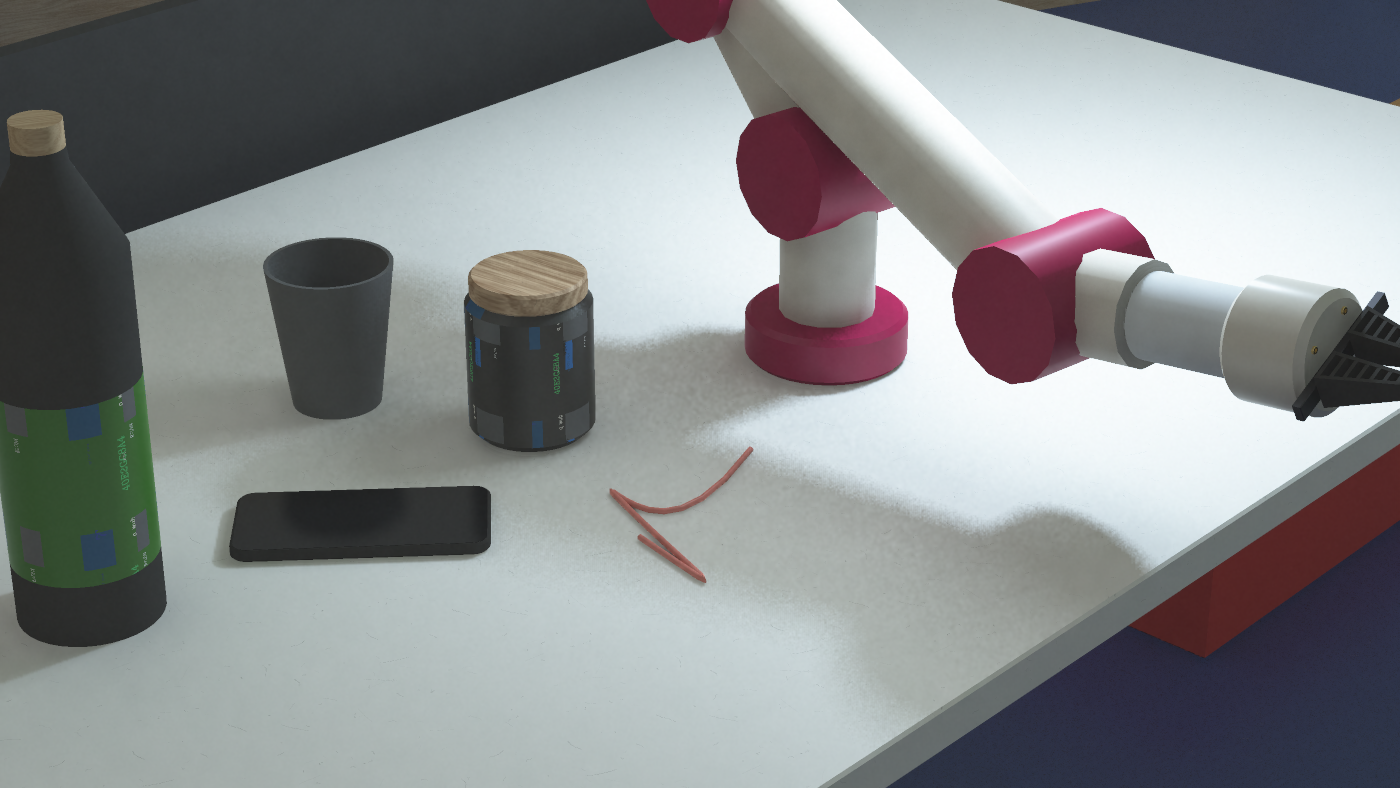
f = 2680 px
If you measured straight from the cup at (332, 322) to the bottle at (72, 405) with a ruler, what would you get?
31cm
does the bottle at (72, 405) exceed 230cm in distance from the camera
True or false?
False
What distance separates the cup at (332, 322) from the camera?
179cm
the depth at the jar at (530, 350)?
175cm
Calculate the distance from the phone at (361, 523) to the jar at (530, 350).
16cm
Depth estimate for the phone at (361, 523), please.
168cm
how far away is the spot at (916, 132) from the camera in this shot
173cm
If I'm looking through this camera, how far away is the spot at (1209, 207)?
217cm
